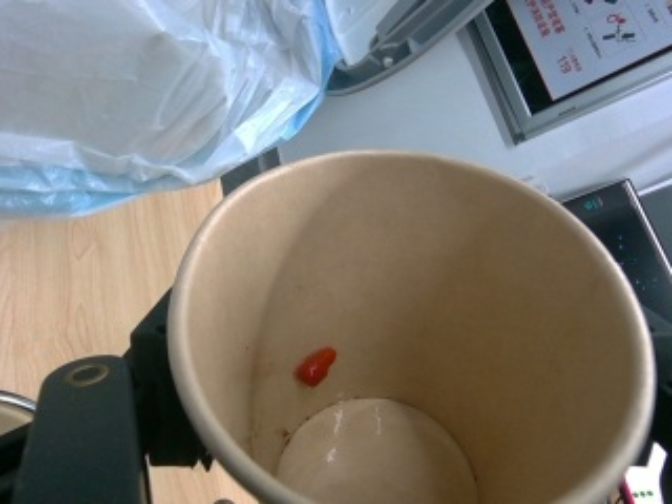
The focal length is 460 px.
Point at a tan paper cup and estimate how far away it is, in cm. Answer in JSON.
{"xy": [391, 257], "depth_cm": 11.3}
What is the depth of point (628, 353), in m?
0.068
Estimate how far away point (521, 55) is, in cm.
138.8
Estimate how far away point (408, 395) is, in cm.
14.3
